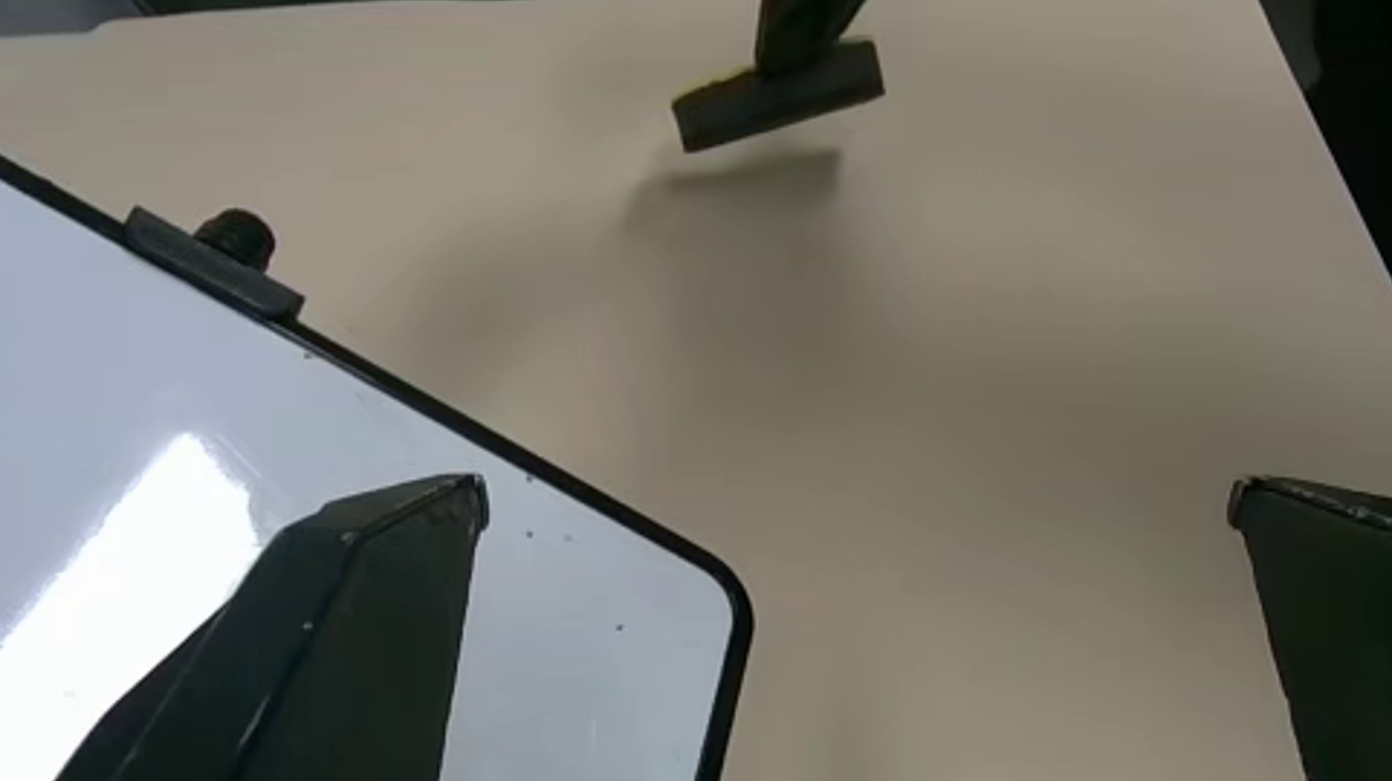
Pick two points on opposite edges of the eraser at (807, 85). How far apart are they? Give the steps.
Physical span ≈ 7.2 cm
Edges: (678, 124), (878, 64)
Span in pixels = √((878 − 678)² + (124 − 64)²) = 209 px
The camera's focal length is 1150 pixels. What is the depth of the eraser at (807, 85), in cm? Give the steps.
Depth = focal length × physical span / span in pixels = 1150 × 7.2 / 209 = 39.6 cm
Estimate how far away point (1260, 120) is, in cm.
40.6
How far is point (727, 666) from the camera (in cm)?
23.3
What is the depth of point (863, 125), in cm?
42.8
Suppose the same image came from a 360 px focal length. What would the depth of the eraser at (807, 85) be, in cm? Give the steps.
Depth = focal length × physical span / span in pixels = 360 × 7.2 / 209 = 12.4 cm
